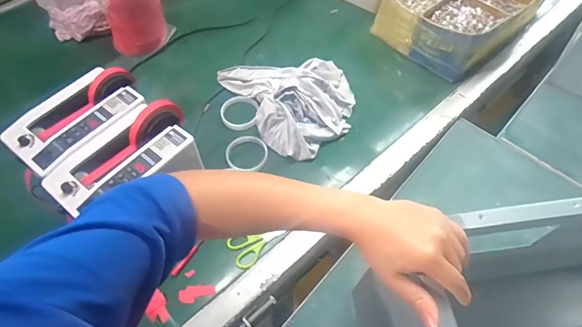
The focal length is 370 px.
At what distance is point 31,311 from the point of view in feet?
0.708

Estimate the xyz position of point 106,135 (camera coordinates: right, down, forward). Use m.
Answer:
(-0.308, -0.047, 0.616)

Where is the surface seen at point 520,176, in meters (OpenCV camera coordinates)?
(0.445, 0.024, 0.739)

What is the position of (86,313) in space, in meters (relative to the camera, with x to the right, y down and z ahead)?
(-0.139, 0.102, 0.250)

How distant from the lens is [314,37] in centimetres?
97.9

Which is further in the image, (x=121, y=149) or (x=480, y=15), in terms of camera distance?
(x=480, y=15)

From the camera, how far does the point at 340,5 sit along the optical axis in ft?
3.387

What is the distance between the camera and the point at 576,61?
0.777 metres

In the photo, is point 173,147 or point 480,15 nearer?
point 173,147

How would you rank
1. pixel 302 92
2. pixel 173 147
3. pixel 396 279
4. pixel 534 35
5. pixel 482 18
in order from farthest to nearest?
pixel 534 35 > pixel 482 18 > pixel 302 92 > pixel 173 147 > pixel 396 279

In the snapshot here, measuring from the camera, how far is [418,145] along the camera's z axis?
765 millimetres

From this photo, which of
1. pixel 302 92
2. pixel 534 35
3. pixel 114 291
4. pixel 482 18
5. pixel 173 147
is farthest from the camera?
pixel 534 35

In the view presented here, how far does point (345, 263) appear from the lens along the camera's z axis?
642 mm

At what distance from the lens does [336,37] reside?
0.975m

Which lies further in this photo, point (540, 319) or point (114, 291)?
point (540, 319)

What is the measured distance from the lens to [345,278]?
62.4 cm

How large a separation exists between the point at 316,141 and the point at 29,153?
50.0 centimetres

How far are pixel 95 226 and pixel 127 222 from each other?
2.4 cm

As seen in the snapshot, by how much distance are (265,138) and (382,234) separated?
0.456 metres

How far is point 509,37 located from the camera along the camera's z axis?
36.25 inches

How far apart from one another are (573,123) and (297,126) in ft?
1.862

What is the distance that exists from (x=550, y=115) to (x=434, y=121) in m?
0.235

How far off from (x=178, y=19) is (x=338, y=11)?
42.8 centimetres
